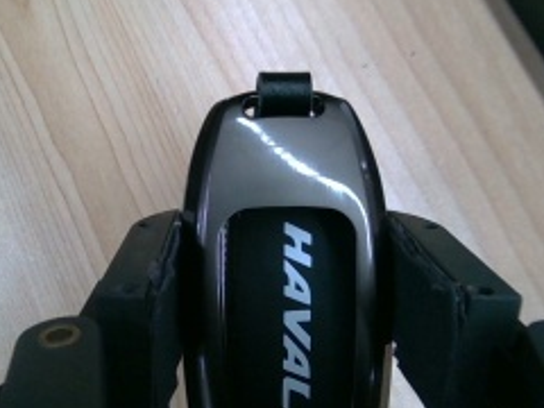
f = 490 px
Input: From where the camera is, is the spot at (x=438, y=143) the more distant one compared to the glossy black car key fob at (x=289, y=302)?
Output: yes
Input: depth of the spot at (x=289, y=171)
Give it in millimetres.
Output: around 84 millimeters
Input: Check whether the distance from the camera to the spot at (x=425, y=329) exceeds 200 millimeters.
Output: no
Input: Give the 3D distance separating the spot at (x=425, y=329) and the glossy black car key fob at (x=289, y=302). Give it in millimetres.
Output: around 22 millimeters
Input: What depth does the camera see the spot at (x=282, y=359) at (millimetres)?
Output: around 84 millimeters
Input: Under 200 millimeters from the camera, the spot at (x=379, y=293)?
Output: yes
